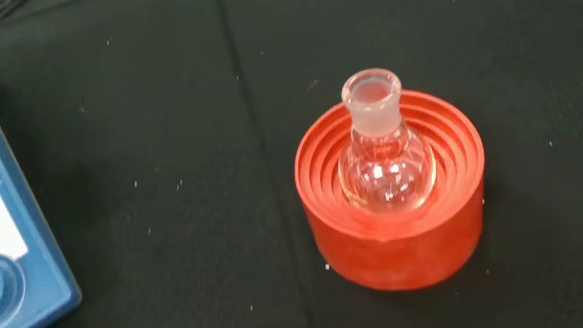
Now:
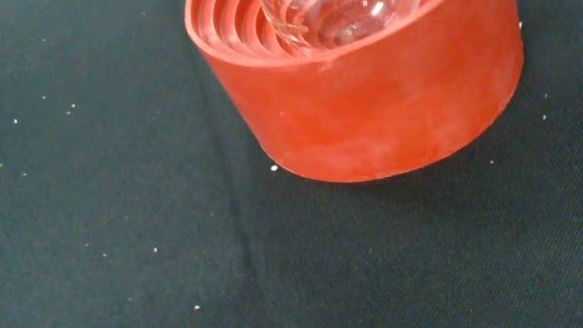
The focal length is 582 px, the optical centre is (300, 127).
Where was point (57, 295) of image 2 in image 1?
[187, 326]
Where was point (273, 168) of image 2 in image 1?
[327, 267]
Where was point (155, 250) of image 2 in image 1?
[251, 306]
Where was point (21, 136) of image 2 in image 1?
[145, 200]
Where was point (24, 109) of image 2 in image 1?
[144, 177]
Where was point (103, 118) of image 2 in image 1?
[207, 199]
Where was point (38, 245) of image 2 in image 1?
[169, 288]
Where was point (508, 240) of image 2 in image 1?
out of view
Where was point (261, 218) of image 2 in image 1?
[318, 299]
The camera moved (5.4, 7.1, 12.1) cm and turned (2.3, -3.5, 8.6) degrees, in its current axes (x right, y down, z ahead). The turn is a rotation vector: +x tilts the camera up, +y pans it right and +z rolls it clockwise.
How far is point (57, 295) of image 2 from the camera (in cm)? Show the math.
Same point in image 1: (187, 326)
Lens distortion: small
With the camera's turn undone = (187, 326) rotated by (-2.3, 3.5, -8.6) degrees = (255, 363)
Shift in x = 255 - 57 = 198 px
Pixels from centre = 255 - 300 = -45 px
Depth = (focal length × move right - pixels from centre × move ahead) / shift = (582 × 5.4 - (-45) × 12.1) / 198 = (3142.8 - (-544.5)) / 198 = 3687.3 / 198 = 18.6 cm
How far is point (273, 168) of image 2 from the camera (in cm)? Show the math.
Same point in image 1: (327, 267)
Lens distortion: small
With the camera's turn undone = (327, 267) rotated by (-2.3, 3.5, -8.6) degrees = (386, 284)
Shift in y = 284 - 168 = 116 px
Pixels from centre = 284 - 127 = 157 px
Depth = (focal length × move down - pixels from centre × move ahead) / shift = (582 × 7.1 - 157 × 12.1) / 116 = (4132.2 - 1899.7) / 116 = 2232.5 / 116 = 19.2 cm
